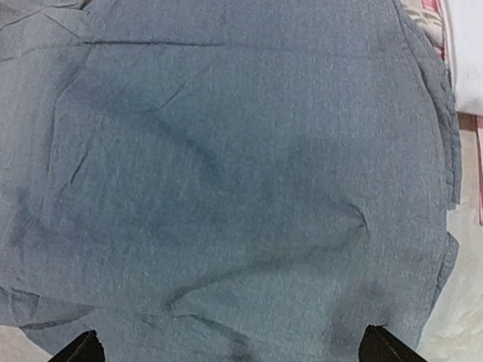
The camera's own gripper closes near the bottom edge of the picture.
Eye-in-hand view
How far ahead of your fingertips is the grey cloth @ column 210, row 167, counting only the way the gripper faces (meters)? About 0.162 meters
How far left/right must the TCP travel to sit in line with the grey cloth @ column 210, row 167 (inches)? 0.5 inches left
